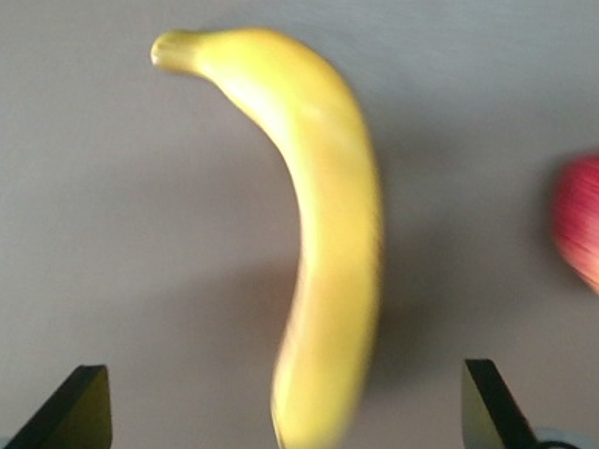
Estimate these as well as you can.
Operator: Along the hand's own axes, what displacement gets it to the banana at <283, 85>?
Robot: left 0.7 cm, up 8.1 cm, forward 7.7 cm
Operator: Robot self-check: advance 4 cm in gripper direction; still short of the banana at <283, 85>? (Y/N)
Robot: Y
